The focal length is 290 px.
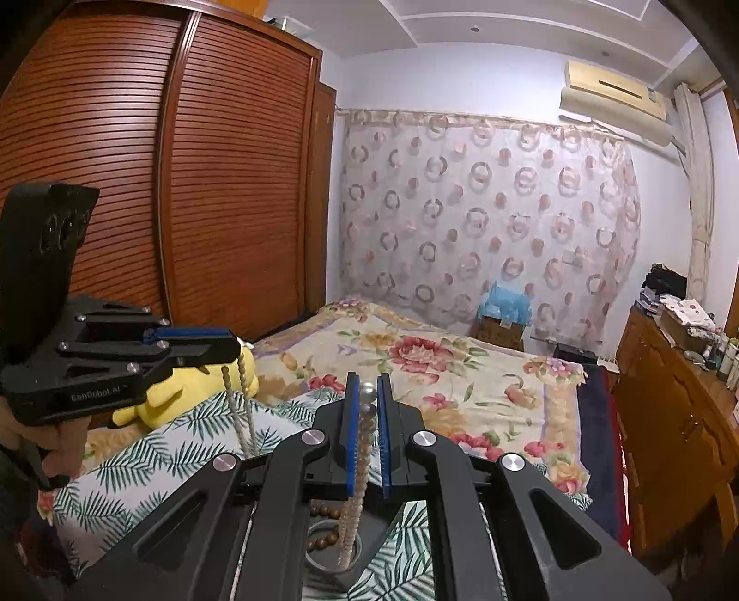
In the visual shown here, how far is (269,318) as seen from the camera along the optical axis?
126.3cm

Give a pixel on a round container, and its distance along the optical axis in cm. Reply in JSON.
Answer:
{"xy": [325, 554], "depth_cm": 23.4}

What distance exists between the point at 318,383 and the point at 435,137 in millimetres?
1801

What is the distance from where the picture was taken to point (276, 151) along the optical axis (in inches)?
40.63

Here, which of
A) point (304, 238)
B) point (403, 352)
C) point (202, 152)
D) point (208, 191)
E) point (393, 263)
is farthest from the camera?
point (393, 263)

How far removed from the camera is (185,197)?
2.439 ft

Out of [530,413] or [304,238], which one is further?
[304,238]

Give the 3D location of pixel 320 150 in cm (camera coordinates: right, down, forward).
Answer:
(-35.7, -121.7, 187.8)

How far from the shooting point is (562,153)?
1.342 metres

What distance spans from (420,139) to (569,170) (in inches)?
42.76

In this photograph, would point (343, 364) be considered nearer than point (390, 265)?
Yes

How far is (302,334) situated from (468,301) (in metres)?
1.314

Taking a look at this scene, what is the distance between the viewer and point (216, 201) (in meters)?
0.859

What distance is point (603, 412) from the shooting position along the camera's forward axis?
77.8 cm

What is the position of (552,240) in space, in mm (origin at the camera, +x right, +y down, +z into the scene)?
(1239, -480, 1586)

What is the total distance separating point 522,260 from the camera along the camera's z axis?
5.720 feet

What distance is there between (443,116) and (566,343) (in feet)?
6.052

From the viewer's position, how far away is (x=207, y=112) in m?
0.678
